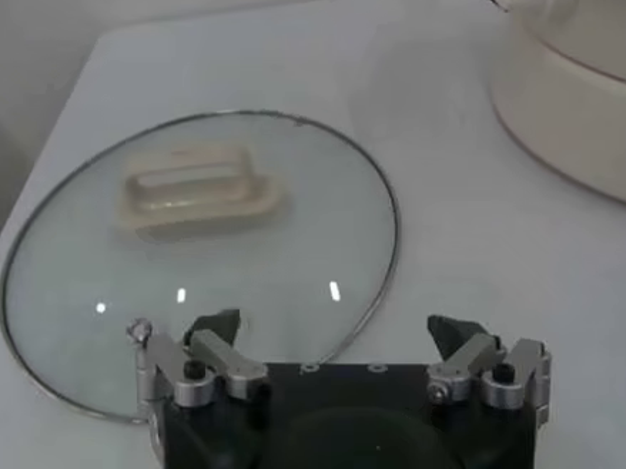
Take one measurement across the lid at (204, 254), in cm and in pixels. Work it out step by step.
True size ≈ 28.2 cm
Edge pixels: (0, 318), (392, 196)
Apparent size = √((392 - 0)² + (318 - 196)²) = 411 px
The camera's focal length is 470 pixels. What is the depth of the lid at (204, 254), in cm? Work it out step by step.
Distance = focal length × true size / apparent size = 470 × 28.2 / 411 = 32.2 cm
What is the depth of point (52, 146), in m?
0.451
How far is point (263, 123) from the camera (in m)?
0.425
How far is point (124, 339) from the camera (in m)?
0.288
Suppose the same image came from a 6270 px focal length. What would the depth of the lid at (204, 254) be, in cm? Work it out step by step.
Distance = focal length × true size / apparent size = 6270 × 28.2 / 411 = 430.2 cm
